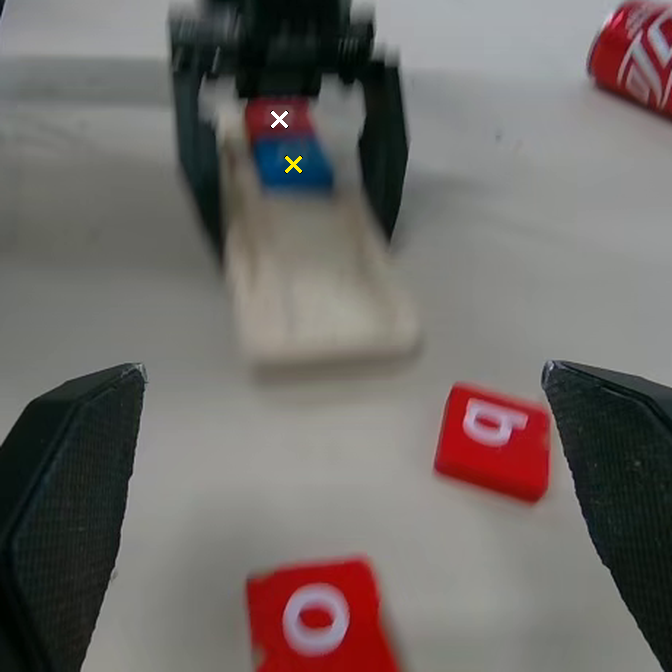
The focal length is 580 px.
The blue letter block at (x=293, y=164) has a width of 0.030 meters.
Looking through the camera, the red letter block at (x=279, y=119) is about 0.259 meters away.
